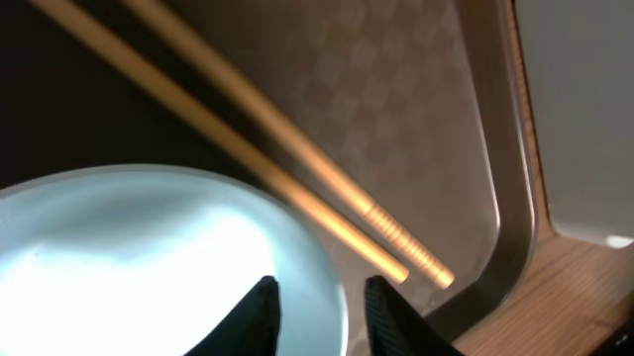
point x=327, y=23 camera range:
5.3 inches.
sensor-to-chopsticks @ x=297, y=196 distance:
5.6 inches.
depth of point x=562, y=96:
6.8 inches.
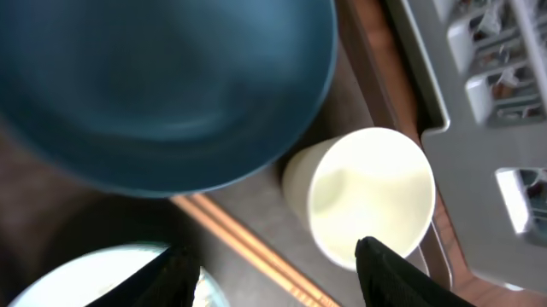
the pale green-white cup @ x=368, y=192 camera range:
7.5 inches.
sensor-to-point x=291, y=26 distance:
7.7 inches.
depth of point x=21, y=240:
6.9 inches.
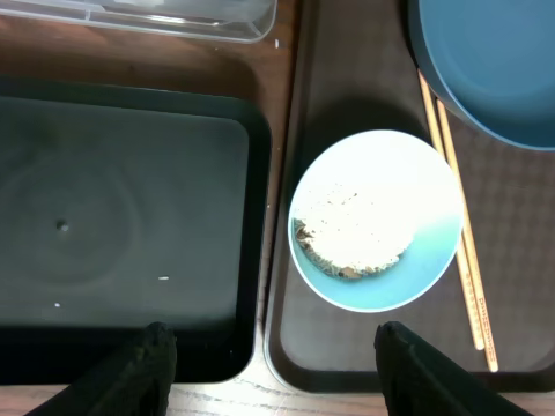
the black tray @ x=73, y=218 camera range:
10.0 inches.
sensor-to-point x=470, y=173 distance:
11.9 inches.
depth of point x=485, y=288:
12.6 inches.
